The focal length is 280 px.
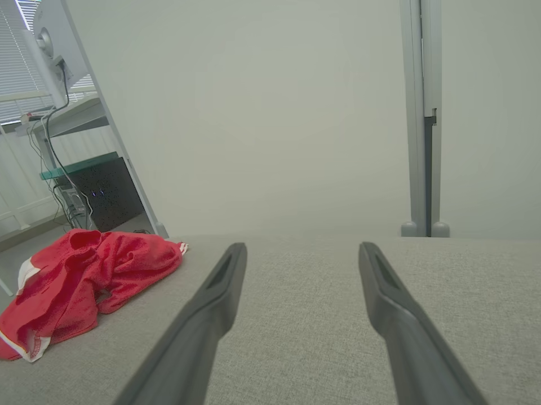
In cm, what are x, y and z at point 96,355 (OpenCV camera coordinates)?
(-18.5, 16.3, 29.8)

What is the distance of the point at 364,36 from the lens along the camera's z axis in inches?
22.52

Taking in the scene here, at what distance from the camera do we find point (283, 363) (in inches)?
8.69

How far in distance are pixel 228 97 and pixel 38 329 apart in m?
0.641

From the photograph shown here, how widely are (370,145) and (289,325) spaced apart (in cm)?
51.2

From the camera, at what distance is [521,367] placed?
0.530 ft

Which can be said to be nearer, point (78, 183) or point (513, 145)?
point (513, 145)

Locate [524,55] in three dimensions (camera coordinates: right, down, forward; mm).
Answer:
(444, -261, 452)

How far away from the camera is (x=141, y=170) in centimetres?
107.3

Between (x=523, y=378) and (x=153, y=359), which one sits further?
(x=523, y=378)

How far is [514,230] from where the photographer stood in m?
0.557

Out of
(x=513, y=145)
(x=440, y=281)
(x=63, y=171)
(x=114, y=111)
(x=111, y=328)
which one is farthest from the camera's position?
(x=63, y=171)

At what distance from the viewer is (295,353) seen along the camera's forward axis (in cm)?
22.6

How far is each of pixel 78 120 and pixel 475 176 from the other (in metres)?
1.598

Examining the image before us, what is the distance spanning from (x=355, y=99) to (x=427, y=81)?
0.147 metres

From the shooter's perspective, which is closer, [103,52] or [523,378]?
[523,378]

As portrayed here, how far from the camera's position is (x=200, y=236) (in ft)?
1.950

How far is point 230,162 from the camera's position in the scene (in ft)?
2.858

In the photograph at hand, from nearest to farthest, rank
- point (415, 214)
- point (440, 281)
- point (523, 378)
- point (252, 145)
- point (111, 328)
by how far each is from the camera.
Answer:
point (523, 378)
point (440, 281)
point (111, 328)
point (415, 214)
point (252, 145)

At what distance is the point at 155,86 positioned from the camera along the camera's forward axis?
883 millimetres

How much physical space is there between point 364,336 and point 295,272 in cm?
13.8

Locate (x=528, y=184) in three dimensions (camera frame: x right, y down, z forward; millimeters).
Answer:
(523, -40, 513)

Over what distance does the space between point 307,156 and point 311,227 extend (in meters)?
0.213
